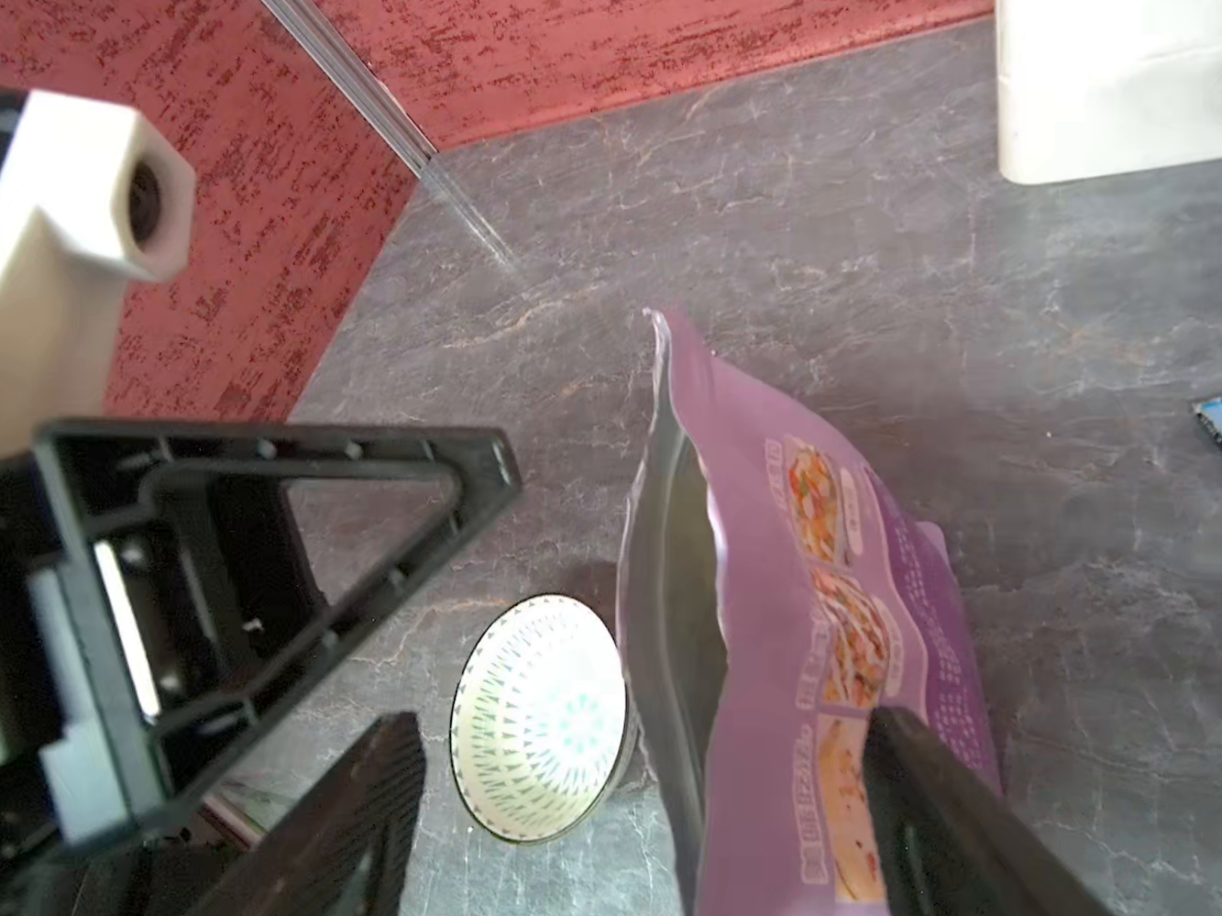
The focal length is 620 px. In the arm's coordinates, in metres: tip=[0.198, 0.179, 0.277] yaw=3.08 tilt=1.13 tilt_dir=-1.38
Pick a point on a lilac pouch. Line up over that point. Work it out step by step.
Lilac pouch: pixel (751, 726)
Where the gripper would land: (750, 781)
Offset right in the image ≈ 0.000 m
Offset up in the image ≈ 0.010 m
Image right, in the arm's axes = (cos(yaw), sin(yaw)) = (cos(3.08), sin(3.08)) = (-0.998, 0.062)
Image up, in the arm's axes = (-sin(yaw), cos(yaw)) = (-0.062, -0.998)
Move = offset right × image right + offset up × image up = 0.000 × (-0.998, 0.062) + 0.010 × (-0.062, -0.998) = (-0.001, -0.010) m
Target = tip + move = (0.198, 0.179) + (-0.001, -0.010) = (0.197, 0.169) m
Distance to move = √((-0.001)² + (-0.010)²) = 0.010 m
Lined up to begin with (within 0.02 m)? 0.010 < 0.02, so yes
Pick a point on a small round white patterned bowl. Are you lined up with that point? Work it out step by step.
Small round white patterned bowl: pixel (544, 734)
Where the gripper would land: (750, 781)
Offset right in the image ≈ -0.194 m
Offset up in the image ≈ 0.043 m
Image right, in the arm's axes = (cos(yaw), sin(yaw)) = (cos(3.08), sin(3.08)) = (-0.998, 0.062)
Image up, in the arm's axes = (-sin(yaw), cos(yaw)) = (-0.062, -0.998)
Move = offset right × image right + offset up × image up = -0.194 × (-0.998, 0.062) + 0.043 × (-0.062, -0.998) = (0.191, -0.055) m
Target = tip + move = (0.198, 0.179) + (0.191, -0.055) = (0.389, 0.124) m
Distance to move = √(0.191² + (-0.055)²) = 0.199 m
Lined up (within 0.02 m)? 0.199 ≥ 0.02, so no
